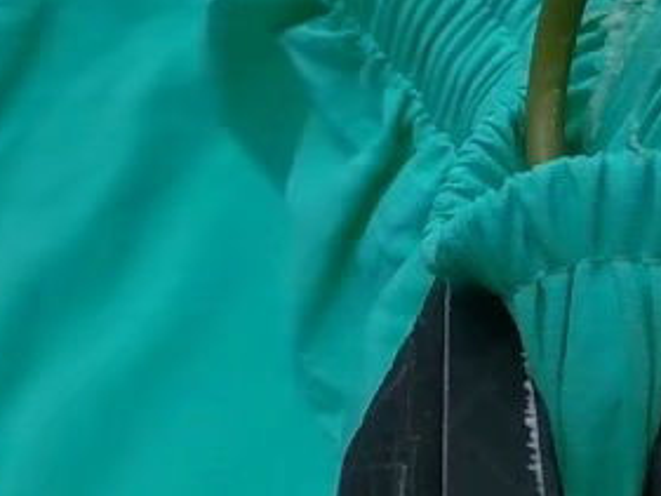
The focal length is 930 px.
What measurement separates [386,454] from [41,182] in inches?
8.38

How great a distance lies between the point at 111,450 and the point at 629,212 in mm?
187

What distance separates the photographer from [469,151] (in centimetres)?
8.6

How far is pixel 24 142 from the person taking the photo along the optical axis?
27.3 cm

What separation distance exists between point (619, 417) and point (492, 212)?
1.8 cm

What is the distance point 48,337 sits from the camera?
0.238 metres

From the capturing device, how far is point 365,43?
13.3 centimetres

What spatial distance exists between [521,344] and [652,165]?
17 mm

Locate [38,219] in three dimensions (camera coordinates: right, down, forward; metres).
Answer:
(-0.073, -0.007, 0.252)

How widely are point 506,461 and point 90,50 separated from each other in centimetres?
24.4

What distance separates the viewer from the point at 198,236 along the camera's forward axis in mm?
238

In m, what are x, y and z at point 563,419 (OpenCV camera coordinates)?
(0.016, 0.012, 0.064)

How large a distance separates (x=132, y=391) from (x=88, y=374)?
0.012 meters

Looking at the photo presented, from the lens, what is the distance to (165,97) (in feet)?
0.850

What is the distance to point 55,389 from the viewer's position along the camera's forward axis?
237mm

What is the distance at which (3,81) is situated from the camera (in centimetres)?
28.5

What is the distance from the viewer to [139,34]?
27.7cm

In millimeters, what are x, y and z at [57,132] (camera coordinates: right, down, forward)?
(-73, -32, 267)
